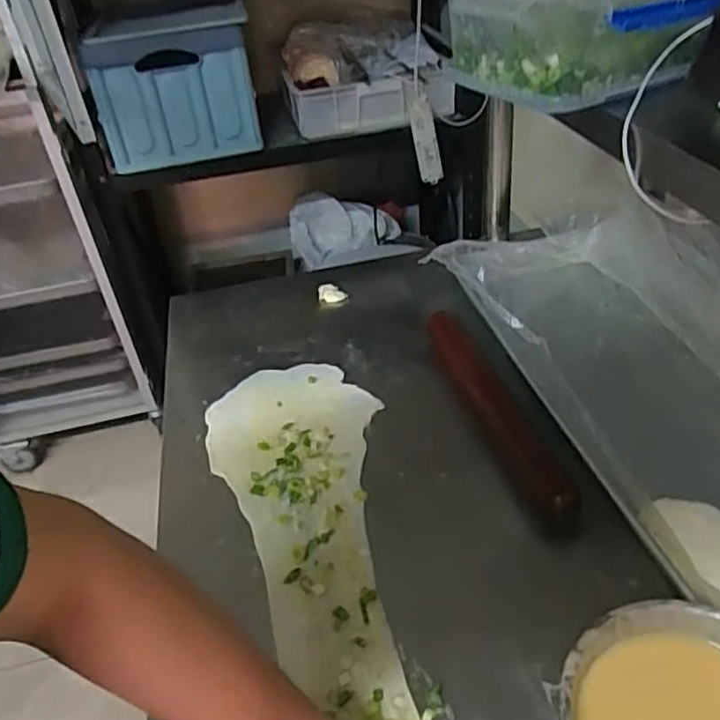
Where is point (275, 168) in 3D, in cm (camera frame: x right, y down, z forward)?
(-22.5, -51.0, 170.9)

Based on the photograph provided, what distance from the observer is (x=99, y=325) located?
5.854 feet

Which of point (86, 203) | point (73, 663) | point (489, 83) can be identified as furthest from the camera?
point (86, 203)

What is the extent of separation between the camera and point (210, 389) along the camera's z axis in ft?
2.676

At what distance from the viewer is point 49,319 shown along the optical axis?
177.0 centimetres

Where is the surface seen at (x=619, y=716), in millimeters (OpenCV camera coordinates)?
(170, 232, 431)

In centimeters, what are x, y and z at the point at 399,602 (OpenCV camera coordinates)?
(3.9, 23.6, 64.0)

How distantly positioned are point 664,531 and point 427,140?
123.4cm

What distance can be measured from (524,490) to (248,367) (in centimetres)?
38.8

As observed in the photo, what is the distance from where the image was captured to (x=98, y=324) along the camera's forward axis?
1.785 m

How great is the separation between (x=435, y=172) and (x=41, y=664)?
4.859 ft

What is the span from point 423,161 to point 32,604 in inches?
55.41

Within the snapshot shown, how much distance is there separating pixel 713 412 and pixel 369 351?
1.351 feet

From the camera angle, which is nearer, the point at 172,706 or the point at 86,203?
the point at 172,706

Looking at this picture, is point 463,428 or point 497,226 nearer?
point 463,428

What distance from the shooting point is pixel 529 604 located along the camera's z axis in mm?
594

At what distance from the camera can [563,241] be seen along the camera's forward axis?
0.923 m

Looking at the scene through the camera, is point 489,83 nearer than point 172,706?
No

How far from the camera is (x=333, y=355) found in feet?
2.734

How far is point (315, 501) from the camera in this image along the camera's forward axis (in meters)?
0.652

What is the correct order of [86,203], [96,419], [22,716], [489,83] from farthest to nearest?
1. [96,419]
2. [86,203]
3. [22,716]
4. [489,83]

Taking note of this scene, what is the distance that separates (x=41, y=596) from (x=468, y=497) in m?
0.417

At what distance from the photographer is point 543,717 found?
47.5 centimetres
